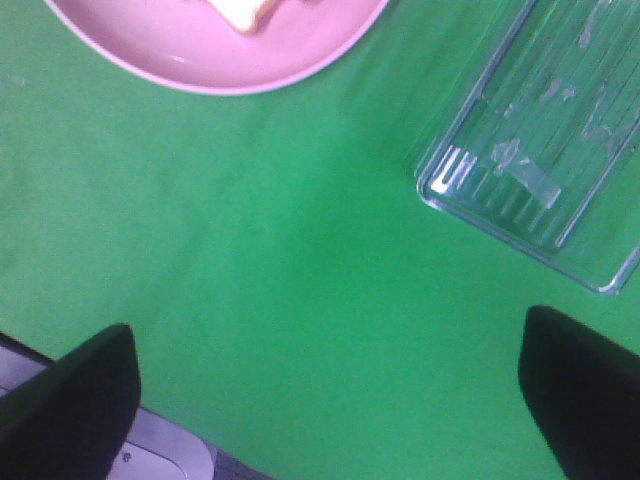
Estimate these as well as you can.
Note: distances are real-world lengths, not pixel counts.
### Say how far the point at (x=387, y=241) is from the point at (x=223, y=190). A rough figure will do. Spell it out.
four inches

### how far away is the point at (x=310, y=365) from the point at (x=537, y=453)
A rough figure will do. Spell it out.
seven inches

### Work out how far the point at (x=491, y=133) is from the point at (x=509, y=294). A rough figure will do. Spell it out.
four inches

### Work out how far the point at (x=509, y=294) is from the camera's viewpoint. A rough figure will do. Spell it out.
thirteen inches

### What's the camera depth reading for the point at (x=310, y=365)? A rough figure will do. Spell it out.
thirteen inches

### Estimate depth: the point at (x=46, y=315). A rough figure will do. Spell it out.
twelve inches

### Need the farther of the point at (x=537, y=453) and the point at (x=491, y=133) from the camera.
the point at (x=537, y=453)

